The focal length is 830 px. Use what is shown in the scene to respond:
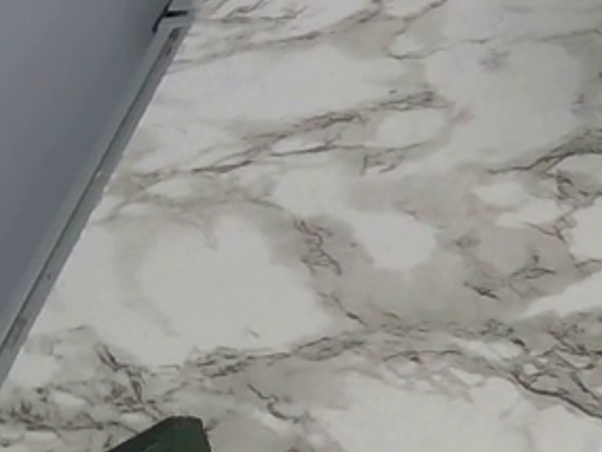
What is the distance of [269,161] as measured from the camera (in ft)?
1.388

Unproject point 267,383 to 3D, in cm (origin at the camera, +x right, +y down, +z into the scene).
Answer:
(-1.3, 6.3, 33.0)

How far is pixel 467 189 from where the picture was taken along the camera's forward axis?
36.9cm

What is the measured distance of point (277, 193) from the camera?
0.405 meters

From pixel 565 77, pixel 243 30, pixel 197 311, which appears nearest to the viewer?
pixel 197 311

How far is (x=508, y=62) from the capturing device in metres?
0.421

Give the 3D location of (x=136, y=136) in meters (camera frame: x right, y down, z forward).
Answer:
(-0.086, -0.046, 0.473)

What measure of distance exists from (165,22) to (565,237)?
13.35 inches

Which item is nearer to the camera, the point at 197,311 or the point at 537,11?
the point at 197,311

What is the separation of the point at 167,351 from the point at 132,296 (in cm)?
4.1

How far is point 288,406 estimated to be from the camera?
0.319 meters

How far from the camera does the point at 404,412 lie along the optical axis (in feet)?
0.983

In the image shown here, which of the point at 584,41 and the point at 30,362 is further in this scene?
the point at 584,41

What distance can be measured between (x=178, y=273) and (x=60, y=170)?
149mm

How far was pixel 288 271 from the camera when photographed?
0.369 metres

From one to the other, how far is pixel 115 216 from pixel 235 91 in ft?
0.321

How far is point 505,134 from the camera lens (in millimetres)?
385

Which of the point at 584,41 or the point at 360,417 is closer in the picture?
the point at 360,417

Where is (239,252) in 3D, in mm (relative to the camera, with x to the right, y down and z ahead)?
(-27, 13, 386)

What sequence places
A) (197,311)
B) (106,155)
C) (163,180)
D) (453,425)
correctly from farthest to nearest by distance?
(106,155)
(163,180)
(197,311)
(453,425)

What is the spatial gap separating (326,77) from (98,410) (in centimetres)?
21.3

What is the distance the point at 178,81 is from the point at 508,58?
0.612ft

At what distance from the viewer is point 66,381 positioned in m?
0.365
